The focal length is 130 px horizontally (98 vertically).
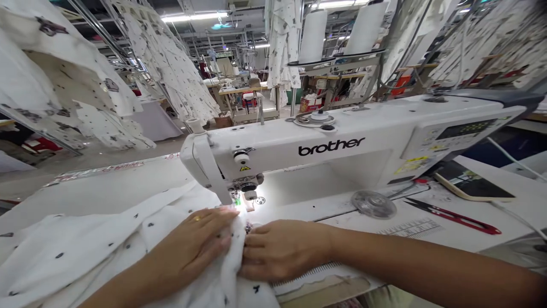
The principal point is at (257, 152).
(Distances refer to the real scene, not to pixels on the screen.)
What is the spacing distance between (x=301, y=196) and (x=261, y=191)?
93mm

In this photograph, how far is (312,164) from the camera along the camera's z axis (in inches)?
15.44

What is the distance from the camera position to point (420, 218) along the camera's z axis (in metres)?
0.238

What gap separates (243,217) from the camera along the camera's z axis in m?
0.247

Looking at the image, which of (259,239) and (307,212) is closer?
(259,239)

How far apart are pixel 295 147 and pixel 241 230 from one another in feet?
0.673

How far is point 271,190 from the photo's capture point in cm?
32.3

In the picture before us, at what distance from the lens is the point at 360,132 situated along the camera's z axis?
167mm

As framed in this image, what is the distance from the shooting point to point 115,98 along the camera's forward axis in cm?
39.3

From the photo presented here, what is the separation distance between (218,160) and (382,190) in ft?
1.193

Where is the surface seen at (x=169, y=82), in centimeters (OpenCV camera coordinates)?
(-83.7, -88.6, 126.7)

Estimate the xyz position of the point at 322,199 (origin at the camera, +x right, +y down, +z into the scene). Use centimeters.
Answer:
(14.3, 13.4, 29.2)

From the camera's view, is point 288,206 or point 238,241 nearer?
point 238,241

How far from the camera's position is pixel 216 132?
18.3 centimetres

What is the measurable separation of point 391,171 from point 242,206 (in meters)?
0.313

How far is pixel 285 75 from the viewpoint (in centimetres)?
154.0

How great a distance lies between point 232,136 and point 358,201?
0.301 m

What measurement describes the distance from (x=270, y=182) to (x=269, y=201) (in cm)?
6.2

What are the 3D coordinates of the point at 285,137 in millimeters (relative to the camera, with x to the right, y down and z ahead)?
(34, -24, 162)

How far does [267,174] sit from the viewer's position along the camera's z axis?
0.369 metres

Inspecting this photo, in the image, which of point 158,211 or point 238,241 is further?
point 158,211
